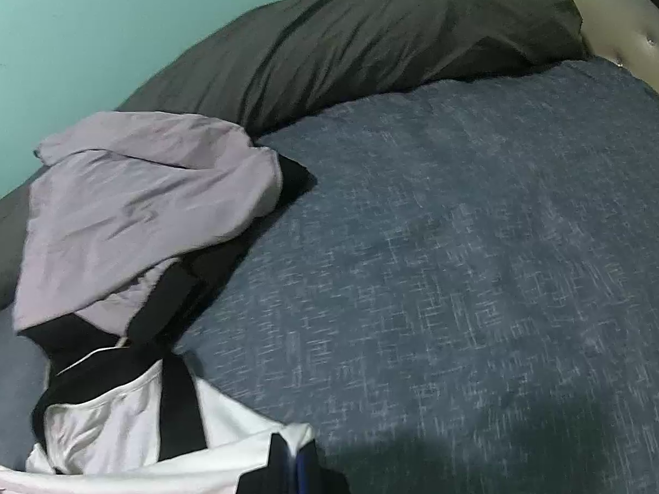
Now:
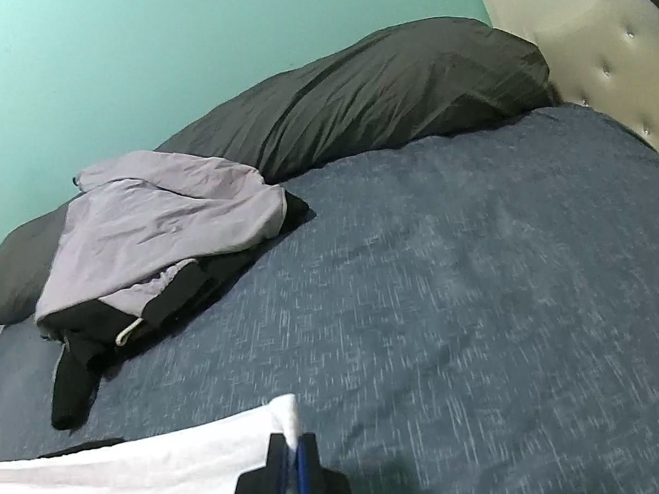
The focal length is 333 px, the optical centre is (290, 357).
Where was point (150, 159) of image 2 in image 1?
[113, 122]
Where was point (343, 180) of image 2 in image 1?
[345, 134]
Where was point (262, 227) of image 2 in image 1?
[253, 208]
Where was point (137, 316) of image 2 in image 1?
[121, 335]
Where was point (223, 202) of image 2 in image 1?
[203, 174]
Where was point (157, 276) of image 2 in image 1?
[136, 283]
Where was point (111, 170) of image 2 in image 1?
[71, 141]
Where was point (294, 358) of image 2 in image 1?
[310, 403]
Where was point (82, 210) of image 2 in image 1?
[45, 193]
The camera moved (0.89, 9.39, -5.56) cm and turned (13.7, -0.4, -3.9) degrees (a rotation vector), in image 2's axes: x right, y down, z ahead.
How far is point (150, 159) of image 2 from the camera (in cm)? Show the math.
Match in image 1: (113, 122)
Lens distortion: too large to triangulate
Depth ≈ 57.8 cm
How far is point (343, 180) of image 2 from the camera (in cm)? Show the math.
Match in image 1: (345, 134)
Lens distortion: too large to triangulate
Depth ≈ 50.3 cm
